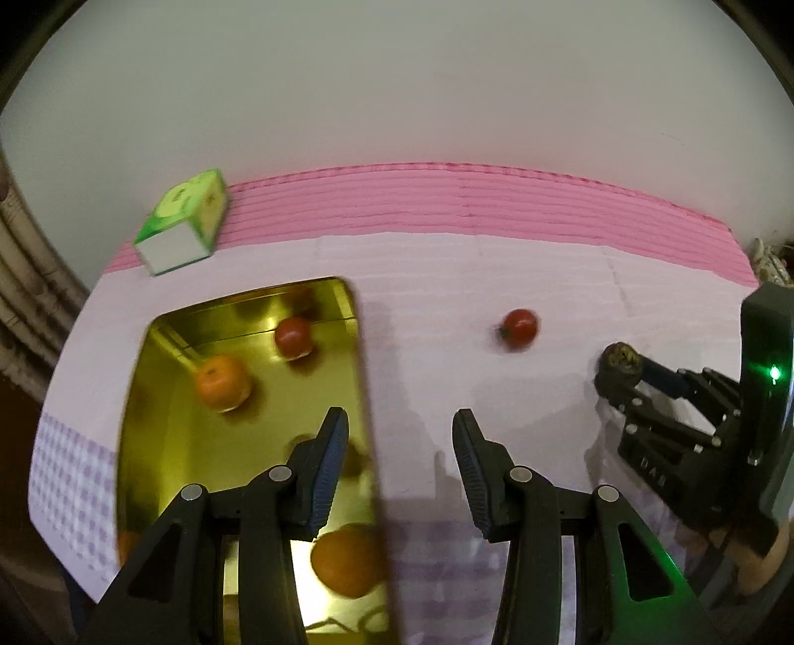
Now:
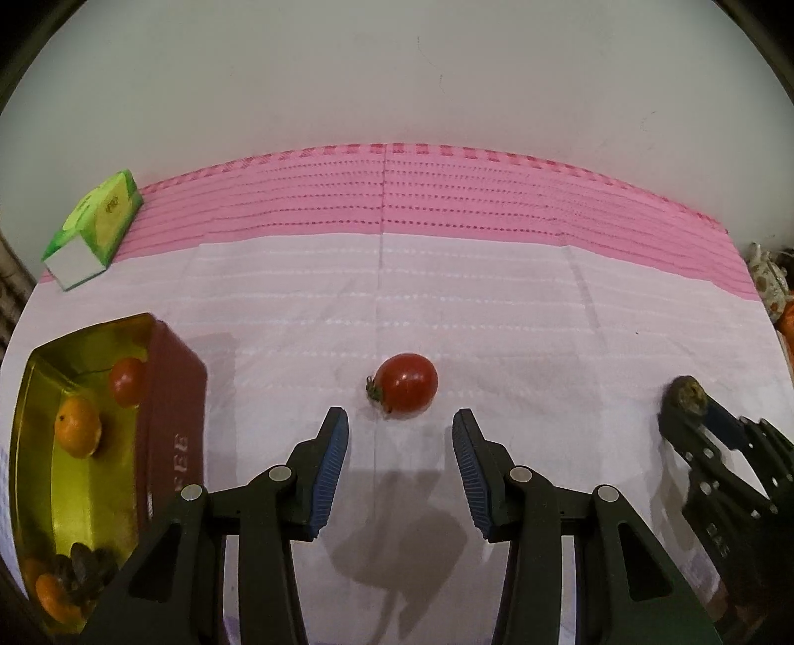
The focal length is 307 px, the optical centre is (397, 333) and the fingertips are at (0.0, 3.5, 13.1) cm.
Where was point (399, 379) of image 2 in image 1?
[519, 322]
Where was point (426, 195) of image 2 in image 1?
[499, 206]
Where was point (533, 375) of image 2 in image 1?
[584, 328]
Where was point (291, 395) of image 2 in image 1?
[440, 341]
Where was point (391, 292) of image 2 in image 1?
[492, 273]
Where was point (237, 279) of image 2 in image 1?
[374, 263]
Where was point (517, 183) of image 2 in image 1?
[561, 197]
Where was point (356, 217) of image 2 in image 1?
[452, 221]
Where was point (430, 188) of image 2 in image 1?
[501, 201]
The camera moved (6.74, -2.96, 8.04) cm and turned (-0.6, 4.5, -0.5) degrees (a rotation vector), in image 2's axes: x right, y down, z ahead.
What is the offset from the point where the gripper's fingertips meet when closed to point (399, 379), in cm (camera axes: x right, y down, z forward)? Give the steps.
Same point in image 1: (519, 322)
Lens distortion: too large to triangulate
Depth: about 13.0 cm
Right of the camera = (x - centre x) * depth / focal length = (399 - 397) * 13.0 / 307 = 0.1 cm
Down from the camera = (y - centre y) * depth / focal length = (379 - 333) * 13.0 / 307 = 1.9 cm
From the fingertips = (right, down, depth) - fingertips = (0.1, 1.9, 13.0) - (0.0, 3.5, 13.1) = (0.1, -1.6, -0.1) cm
Between the fingers? maybe
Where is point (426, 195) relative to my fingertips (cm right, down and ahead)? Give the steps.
Same point in image 1: (499, 206)
Lens distortion: too large to triangulate
Depth: about 23.2 cm
Right of the camera: about 2.4 cm
Down from the camera: about -11.3 cm
From the fingertips = (right, down, depth) - fingertips = (2.4, -11.3, 23.2) - (0.0, 3.5, 13.1) = (2.4, -14.8, 10.1) cm
Between the fingers? no
